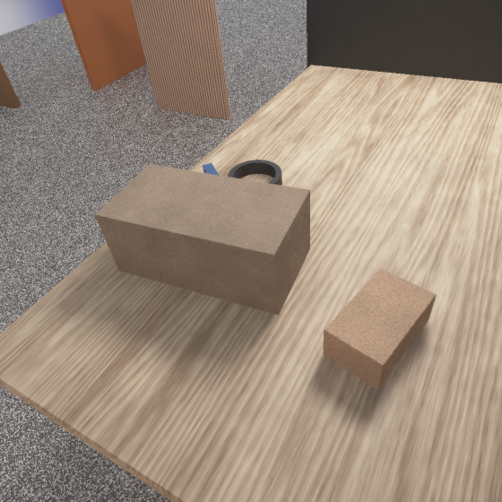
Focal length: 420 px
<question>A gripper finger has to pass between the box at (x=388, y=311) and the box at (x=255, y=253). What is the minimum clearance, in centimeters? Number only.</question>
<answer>7.7</answer>
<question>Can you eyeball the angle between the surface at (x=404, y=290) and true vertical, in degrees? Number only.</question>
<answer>90</answer>
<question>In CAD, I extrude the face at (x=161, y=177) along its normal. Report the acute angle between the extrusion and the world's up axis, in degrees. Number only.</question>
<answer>0</answer>
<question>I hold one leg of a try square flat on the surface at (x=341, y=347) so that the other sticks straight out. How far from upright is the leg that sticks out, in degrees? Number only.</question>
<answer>89</answer>
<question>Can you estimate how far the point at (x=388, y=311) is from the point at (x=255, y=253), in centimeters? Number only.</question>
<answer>16.2</answer>
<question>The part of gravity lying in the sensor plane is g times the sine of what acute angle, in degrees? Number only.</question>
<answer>48</answer>
